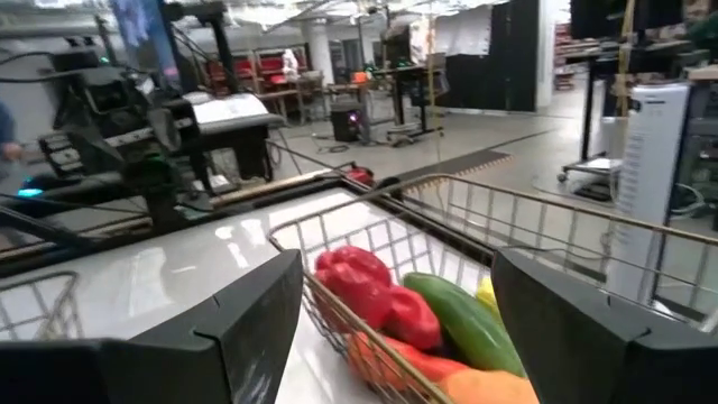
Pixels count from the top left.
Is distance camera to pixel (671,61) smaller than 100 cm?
No

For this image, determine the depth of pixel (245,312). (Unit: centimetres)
6.8 cm

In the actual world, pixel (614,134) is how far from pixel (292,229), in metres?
3.116 m

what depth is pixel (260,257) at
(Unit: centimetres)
56.3 cm

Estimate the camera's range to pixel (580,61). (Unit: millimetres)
2823 mm

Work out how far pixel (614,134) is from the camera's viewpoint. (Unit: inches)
112.7 in

